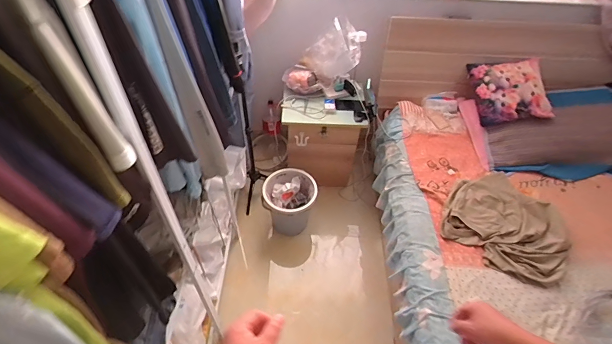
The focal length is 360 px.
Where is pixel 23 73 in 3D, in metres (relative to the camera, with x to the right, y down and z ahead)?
(-0.307, -0.107, 0.387)

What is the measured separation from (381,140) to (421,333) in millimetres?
938

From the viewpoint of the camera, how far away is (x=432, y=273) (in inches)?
47.49

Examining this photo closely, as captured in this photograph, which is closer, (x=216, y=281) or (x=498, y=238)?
(x=498, y=238)

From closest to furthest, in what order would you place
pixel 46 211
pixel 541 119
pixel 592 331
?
pixel 46 211
pixel 592 331
pixel 541 119

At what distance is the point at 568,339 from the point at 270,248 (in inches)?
54.59

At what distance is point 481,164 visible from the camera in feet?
4.98

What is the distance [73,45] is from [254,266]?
1482 mm

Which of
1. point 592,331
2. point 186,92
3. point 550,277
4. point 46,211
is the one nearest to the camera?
point 46,211

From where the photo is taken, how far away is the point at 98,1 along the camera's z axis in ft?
1.86

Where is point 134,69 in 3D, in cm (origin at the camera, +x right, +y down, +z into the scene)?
(-32.3, -19.3, 67.0)

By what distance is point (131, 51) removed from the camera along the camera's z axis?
64.5cm

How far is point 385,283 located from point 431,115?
2.637 feet

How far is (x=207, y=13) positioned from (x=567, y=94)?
57.70 inches

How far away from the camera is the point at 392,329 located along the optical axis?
4.852 feet

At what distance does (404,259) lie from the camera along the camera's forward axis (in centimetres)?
128.5

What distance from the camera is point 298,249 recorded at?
2041mm

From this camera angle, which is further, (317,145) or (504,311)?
(317,145)

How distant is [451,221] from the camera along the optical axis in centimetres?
130.6

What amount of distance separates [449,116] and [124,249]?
1436 mm

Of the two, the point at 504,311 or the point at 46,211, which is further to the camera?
the point at 504,311

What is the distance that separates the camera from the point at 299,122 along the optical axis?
64.92 inches

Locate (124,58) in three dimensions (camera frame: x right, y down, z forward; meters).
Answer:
(-0.335, -0.210, 0.659)
